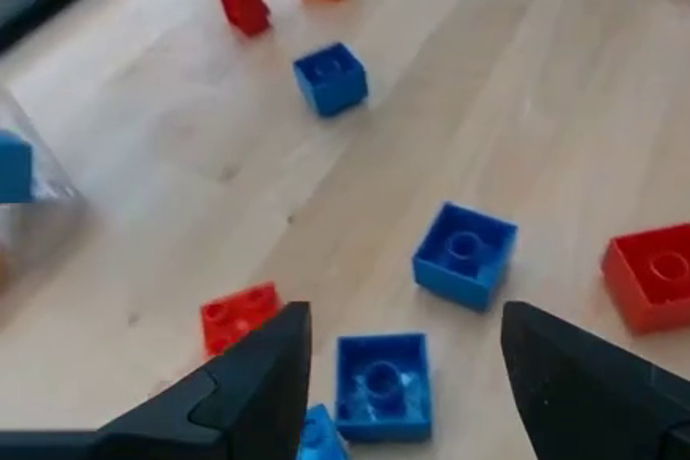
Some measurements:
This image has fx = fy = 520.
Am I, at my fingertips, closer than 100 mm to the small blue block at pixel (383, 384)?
yep

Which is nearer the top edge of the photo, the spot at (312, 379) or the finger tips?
the finger tips

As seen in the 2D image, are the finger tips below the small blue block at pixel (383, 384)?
nope

